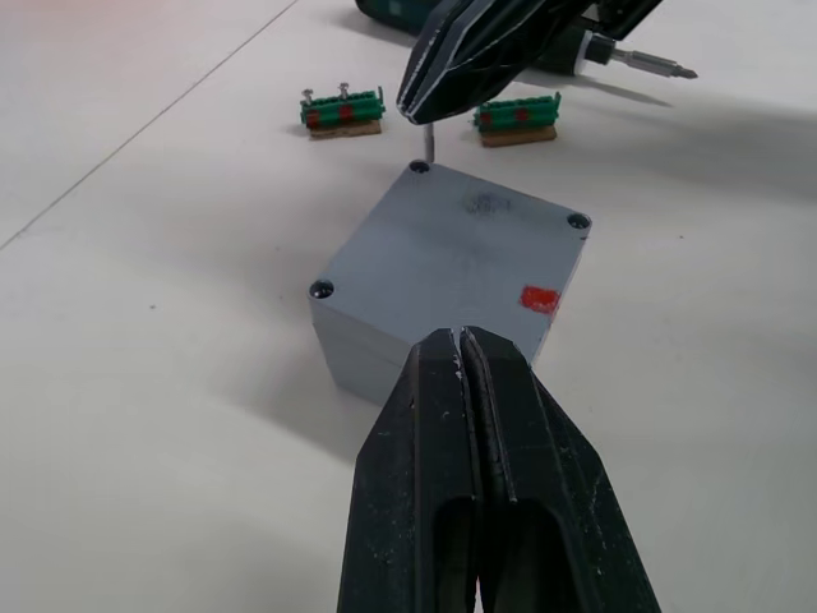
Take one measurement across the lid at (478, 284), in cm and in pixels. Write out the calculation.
Real size ≈ 7.1 cm
Opposite edges: (353, 237), (555, 313)
Size in the image = sqrt((555 - 353)^2 + (313 - 237)^2) = 216 px
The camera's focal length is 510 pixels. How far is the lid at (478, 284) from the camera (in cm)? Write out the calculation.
Depth = focal length * real size / size in the image = 510 * 7.1 / 216 = 16.8 cm
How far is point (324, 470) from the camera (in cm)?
18.1
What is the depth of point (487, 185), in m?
0.185
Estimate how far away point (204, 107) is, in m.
0.318
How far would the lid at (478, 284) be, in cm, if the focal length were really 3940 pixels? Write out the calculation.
Depth = focal length * real size / size in the image = 3940 * 7.1 / 216 = 129.5 cm
